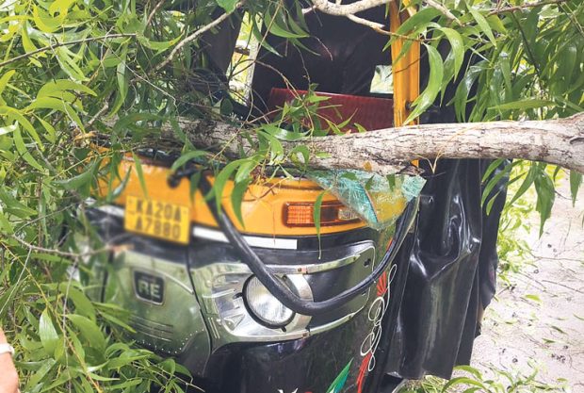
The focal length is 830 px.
Input: At what distance from the camera does the chrome front panel appear?
[A] 2.3 m [B] 6.6 m [C] 3.9 m [D] 1.4 m
Output: [A] 2.3 m
